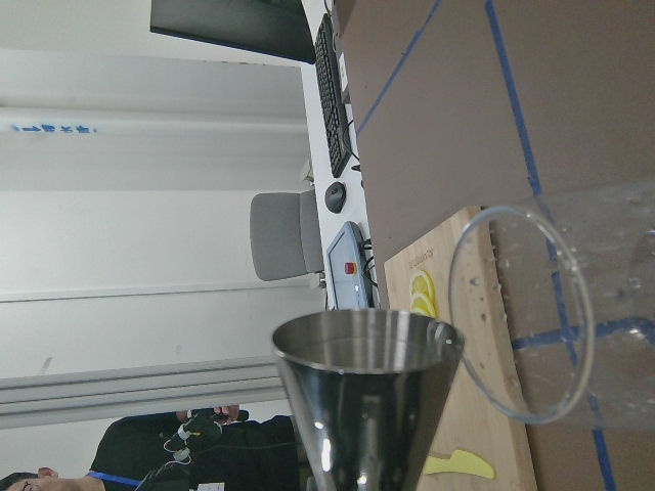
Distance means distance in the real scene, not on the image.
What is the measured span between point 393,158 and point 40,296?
7.696 feet

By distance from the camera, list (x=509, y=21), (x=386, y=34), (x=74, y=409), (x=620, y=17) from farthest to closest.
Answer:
(x=386, y=34), (x=74, y=409), (x=509, y=21), (x=620, y=17)

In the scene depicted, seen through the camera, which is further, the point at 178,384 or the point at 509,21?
the point at 178,384

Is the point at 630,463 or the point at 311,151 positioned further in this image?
the point at 311,151

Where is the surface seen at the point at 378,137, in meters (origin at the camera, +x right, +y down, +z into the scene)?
(0.080, -0.176, 0.755)

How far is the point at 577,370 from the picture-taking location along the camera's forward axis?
11.7cm

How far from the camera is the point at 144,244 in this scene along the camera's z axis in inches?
103.04

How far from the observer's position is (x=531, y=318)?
0.621 feet

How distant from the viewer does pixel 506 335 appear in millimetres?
184

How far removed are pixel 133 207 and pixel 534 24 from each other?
2593 mm

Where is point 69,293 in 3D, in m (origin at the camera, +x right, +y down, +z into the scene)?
(-1.333, 0.230, 2.448)

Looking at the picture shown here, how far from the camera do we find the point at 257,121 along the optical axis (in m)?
2.62

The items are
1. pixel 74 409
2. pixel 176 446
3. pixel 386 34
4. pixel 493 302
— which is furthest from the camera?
pixel 176 446

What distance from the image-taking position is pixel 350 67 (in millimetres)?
869

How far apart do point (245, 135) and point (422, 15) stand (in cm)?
222.1

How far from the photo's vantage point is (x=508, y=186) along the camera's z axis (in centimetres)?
44.8

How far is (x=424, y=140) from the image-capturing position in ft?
1.99

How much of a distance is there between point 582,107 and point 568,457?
0.28 meters

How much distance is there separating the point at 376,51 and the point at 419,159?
0.774 feet

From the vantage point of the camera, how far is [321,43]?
4.505 ft

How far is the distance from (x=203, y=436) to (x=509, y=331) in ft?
3.92

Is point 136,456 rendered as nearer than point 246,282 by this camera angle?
Yes

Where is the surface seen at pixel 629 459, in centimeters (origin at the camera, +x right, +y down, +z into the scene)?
(21.0, 14.7, 32.9)
